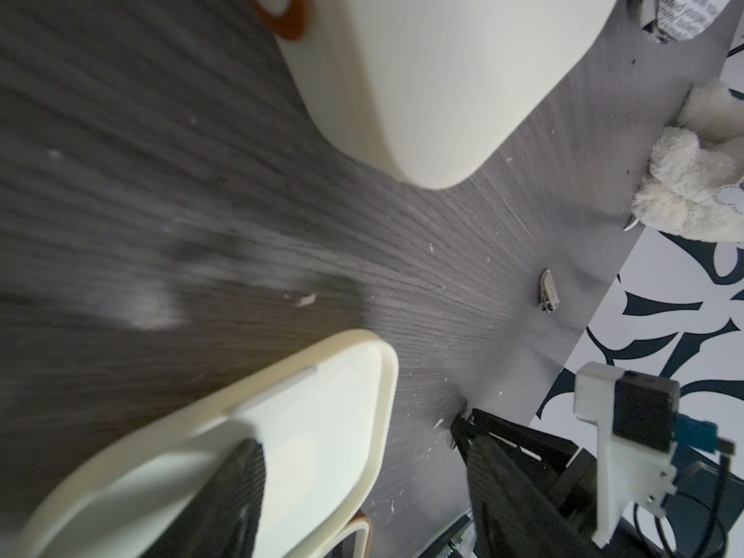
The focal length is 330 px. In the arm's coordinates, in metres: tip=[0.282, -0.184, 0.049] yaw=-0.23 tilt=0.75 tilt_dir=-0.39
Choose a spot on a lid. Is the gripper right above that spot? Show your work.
Lid: pixel (313, 407)
Going straight down, the gripper lands at: (309, 403)
Offset right in the picture ≈ 0.002 m
Offset up in the picture ≈ -0.003 m
Picture right, in the arm's axes = (cos(yaw), sin(yaw)) = (cos(-0.23), sin(-0.23)) = (0.974, -0.228)
Picture up, in the arm's axes = (-sin(yaw), cos(yaw)) = (0.228, 0.974)
Move = offset right × picture right + offset up × picture up = 0.002 × (0.974, -0.228) + (-0.003) × (0.228, 0.974) = (0.001, -0.003) m
New position = tip + move = (0.282, -0.184) + (0.001, -0.003) = (0.283, -0.187) m
Distance to move = √(0.001² + (-0.003)²) = 0.003 m
Lined up (within 0.02 m)? 0.003 < 0.02, so yes
